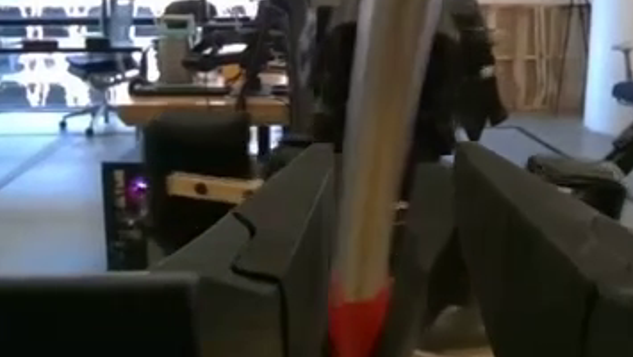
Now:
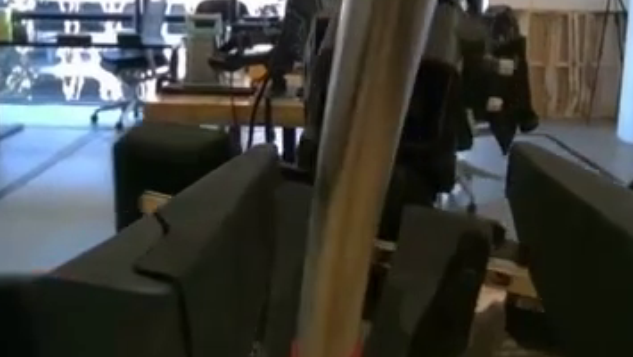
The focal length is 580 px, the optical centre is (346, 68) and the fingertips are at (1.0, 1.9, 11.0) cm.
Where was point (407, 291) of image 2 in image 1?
[422, 238]
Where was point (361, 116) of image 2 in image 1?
[387, 79]
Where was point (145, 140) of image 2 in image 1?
[169, 122]
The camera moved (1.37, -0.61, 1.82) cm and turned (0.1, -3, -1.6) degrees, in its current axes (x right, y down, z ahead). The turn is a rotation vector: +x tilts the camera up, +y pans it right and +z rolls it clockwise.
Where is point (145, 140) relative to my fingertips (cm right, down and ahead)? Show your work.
In image 1: (169, 122)
Lens distortion: small
With the camera's turn undone = (169, 122) rotated by (-0.1, 3, 1.6) degrees = (200, 118)
Disparity in x = 200 - 145 = 55 px
Pixels from centre = 200 - 346 = -146 px
Depth = (focal length * move right - pixels from centre * move ahead) / disparity = (580 * 1.37 - (-146) * 1.82) / 55 = (794.6 - (-265.72)) / 55 = 1060.32 / 55 = 19.3 cm
Right of the camera = (x - centre x) * depth / focal length = (145 - 346) * 19.3 / 580 = -6.7 cm
Down from the camera = (y - centre y) * depth / focal length = (140 - 68) * 19.3 / 580 = 2.4 cm
From the fingertips = (right, down, depth) - fingertips = (-6.7, 2.4, 19.3) - (1.0, 1.9, 11.0) = (-7.7, 0.5, 8.3) cm
Between the fingers? no
